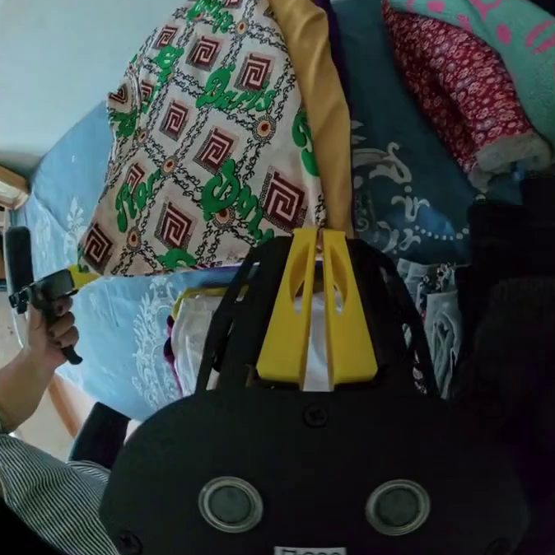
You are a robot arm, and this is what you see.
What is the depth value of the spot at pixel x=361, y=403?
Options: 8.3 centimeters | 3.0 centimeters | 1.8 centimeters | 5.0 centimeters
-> 5.0 centimeters
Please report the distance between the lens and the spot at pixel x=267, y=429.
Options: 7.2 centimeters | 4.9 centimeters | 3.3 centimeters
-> 4.9 centimeters
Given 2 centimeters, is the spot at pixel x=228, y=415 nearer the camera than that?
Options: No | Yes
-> No
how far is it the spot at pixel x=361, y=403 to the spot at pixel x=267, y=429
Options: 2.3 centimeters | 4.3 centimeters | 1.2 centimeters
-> 2.3 centimeters
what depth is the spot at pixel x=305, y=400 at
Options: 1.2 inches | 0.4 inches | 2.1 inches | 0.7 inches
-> 2.1 inches
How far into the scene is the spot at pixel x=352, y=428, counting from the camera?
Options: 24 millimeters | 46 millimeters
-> 46 millimeters
